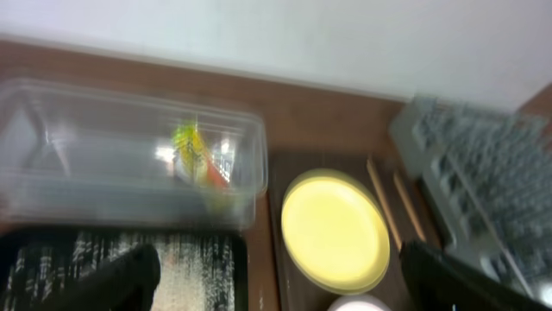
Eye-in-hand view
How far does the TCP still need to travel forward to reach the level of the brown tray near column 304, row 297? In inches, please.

7.3 in.

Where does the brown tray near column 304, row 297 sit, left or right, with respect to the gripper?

Right.

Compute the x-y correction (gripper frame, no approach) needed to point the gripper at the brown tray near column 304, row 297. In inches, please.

Right: 1.4 in, then down: 10.6 in.

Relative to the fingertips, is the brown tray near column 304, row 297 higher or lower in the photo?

Lower.

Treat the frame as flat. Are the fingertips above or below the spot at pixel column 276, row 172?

Below.

